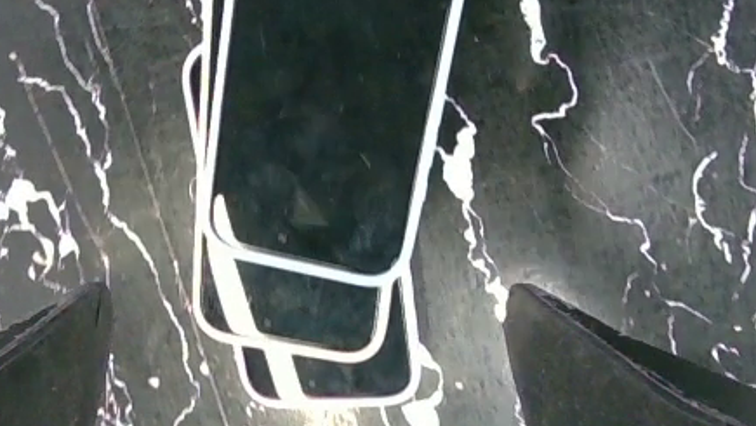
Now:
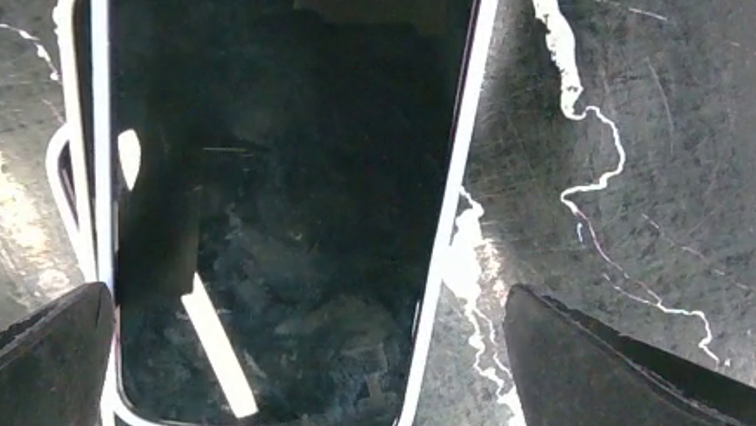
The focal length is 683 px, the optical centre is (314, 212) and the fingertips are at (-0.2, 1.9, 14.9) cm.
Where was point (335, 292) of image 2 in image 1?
[361, 151]
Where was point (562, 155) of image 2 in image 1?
[532, 90]
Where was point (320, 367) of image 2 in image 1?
[348, 208]
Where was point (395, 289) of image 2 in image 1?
[400, 151]
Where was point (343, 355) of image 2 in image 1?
[363, 200]
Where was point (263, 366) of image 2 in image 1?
[309, 205]
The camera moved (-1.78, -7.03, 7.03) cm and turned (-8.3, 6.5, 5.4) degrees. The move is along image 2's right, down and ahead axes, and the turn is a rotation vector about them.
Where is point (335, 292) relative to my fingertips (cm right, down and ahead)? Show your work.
Same point in image 1: (361, 151)
Lens distortion: small
Without the rotation = (361, 151) rotated by (8.3, -6.5, -5.4) degrees = (273, 49)
Shift in y = 49 − 292 = -243 px
Pixels from centre = 49 − 212 = -163 px
Depth = (focal length × move down − pixels from centre × move ahead) ÷ shift = (683 × (-7.03) − (-163) × 7.03) ÷ (-243) = (-4801.49 − (-1145.89)) ÷ (-243) = -3655.6 ÷ (-243) = 15.0 cm
Right of the camera = (x − centre x) × depth ÷ focal length = (335 − 314) × 15.0 ÷ 683 = 0.5 cm
Down from the camera = (y − centre y) × depth ÷ focal length = (292 − 212) × 15.0 ÷ 683 = 1.8 cm
From the fingertips = (right, down, depth) − fingertips = (0.5, 1.8, 15.0) − (-0.2, 1.9, 14.9) = (0.7, -0.1, 0.1) cm
Between the fingers? yes
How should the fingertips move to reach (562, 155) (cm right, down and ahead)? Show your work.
Same point in image 1: (532, 90)
Lens distortion: small
Without the rotation = (532, 90) rotated by (8.3, -6.5, -5.4) degrees = (439, -27)
Shift in y = -27 − 155 = -182 px
Pixels from centre = -27 − 212 = -239 px
Depth = (focal length × move down − pixels from centre × move ahead) ÷ shift = (683 × (-7.03) − (-239) × 7.03) ÷ (-182) = (-4801.49 − (-1680.17)) ÷ (-182) = -3121.32 ÷ (-182) = 17.2 cm
Right of the camera = (x − centre x) × depth ÷ focal length = (562 − 314) × 17.2 ÷ 683 = 6.2 cm
Down from the camera = (y − centre y) × depth ÷ focal length = (155 − 212) × 17.2 ÷ 683 = -1.4 cm
From the fingertips = (right, down, depth) − fingertips = (6.2, -1.4, 17.2) − (-0.2, 1.9, 14.9) = (6.4, -3.3, 2.3) cm
Between the fingers? no
